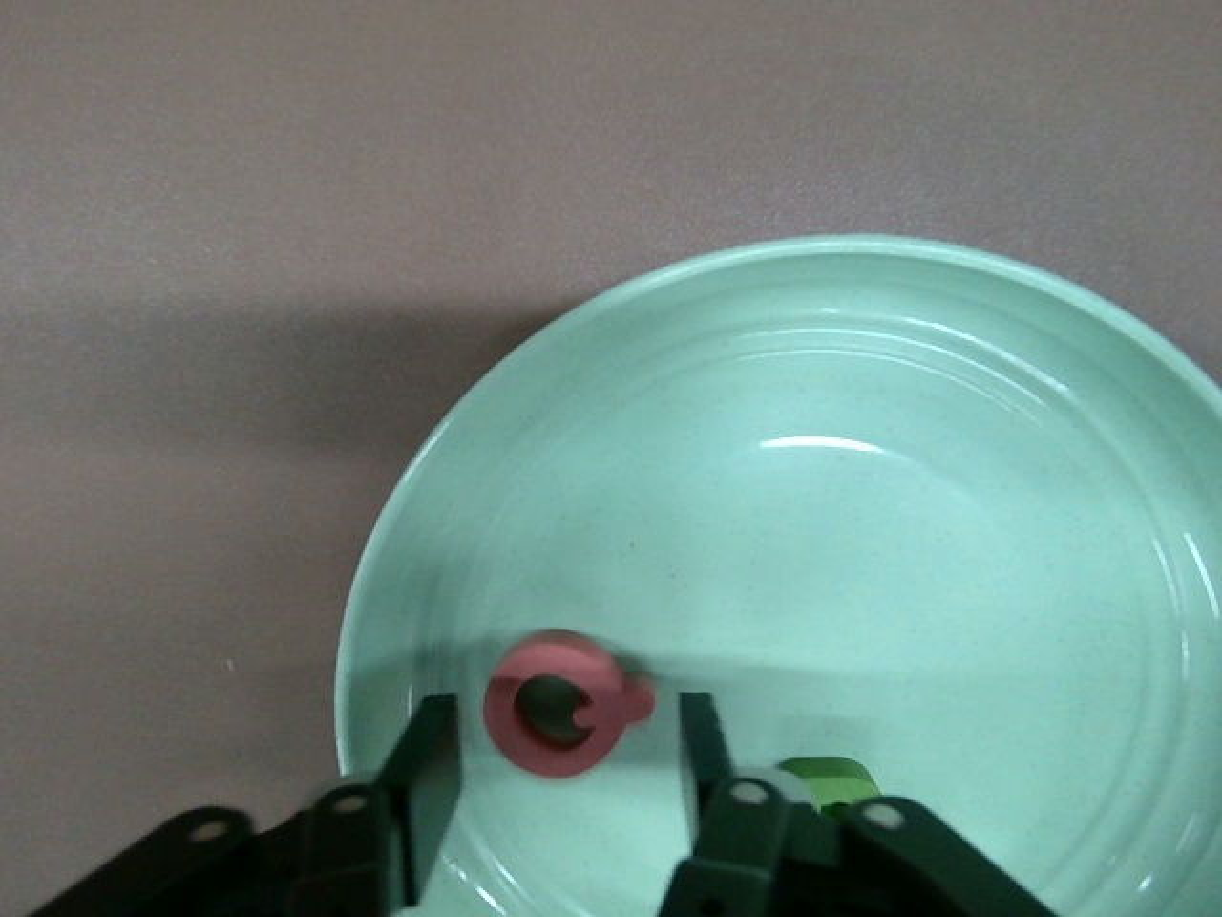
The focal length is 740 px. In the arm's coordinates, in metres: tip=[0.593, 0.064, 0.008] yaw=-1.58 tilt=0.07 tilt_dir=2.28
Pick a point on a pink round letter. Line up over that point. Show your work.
Pink round letter: pixel (512, 726)
Going straight down, the gripper lands at: (567, 726)
Offset right in the image ≈ -0.012 m
Offset up in the image ≈ 0.002 m
Image right, in the arm's axes = (cos(yaw), sin(yaw)) = (cos(-1.58), sin(-1.58)) = (-0.009, -1.000)
Image up, in the arm's axes = (-sin(yaw), cos(yaw)) = (1.000, -0.009)
Move = offset right × image right + offset up × image up = -0.012 × (-0.009, -1.000) + 0.002 × (1.000, -0.009) = (0.002, 0.012) m
Target = tip + move = (0.593, 0.064) + (0.002, 0.012) = (0.595, 0.076) m
Distance to move = √(0.002² + 0.012²) = 0.012 m
Lined up before moving (within 0.02 m)? 0.012 < 0.02, so yes
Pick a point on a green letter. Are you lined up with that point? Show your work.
Green letter: pixel (825, 780)
Going straight down, the gripper lands at: (567, 726)
Offset right in the image ≈ 0.057 m
Offset up in the image ≈ -0.012 m
Image right, in the arm's axes = (cos(yaw), sin(yaw)) = (cos(-1.58), sin(-1.58)) = (-0.009, -1.000)
Image up, in the arm's axes = (-sin(yaw), cos(yaw)) = (1.000, -0.009)
Move = offset right × image right + offset up × image up = 0.057 × (-0.009, -1.000) + (-0.012) × (1.000, -0.009) = (-0.013, -0.057) m
Target = tip + move = (0.593, 0.064) + (-0.013, -0.057) = (0.580, 0.007) m
Distance to move = √((-0.013)² + (-0.057)²) = 0.058 m
Lined up (within 0.02 m)? 0.058 ≥ 0.02, so no
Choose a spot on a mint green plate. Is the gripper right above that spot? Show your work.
Mint green plate: pixel (917, 516)
Going straight down, the gripper lands at: (567, 726)
Offset right in the image ≈ 0.077 m
Offset up in the image ≈ 0.047 m
Image right, in the arm's axes = (cos(yaw), sin(yaw)) = (cos(-1.58), sin(-1.58)) = (-0.009, -1.000)
Image up, in the arm's axes = (-sin(yaw), cos(yaw)) = (1.000, -0.009)
Move = offset right × image right + offset up × image up = 0.077 × (-0.009, -1.000) + 0.047 × (1.000, -0.009) = (0.046, -0.077) m
Target = tip + move = (0.593, 0.064) + (0.046, -0.077) = (0.639, -0.013) m
Distance to move = √(0.046² + (-0.077)²) = 0.090 m
Lined up (within 0.02 m)? 0.090 ≥ 0.02, so no
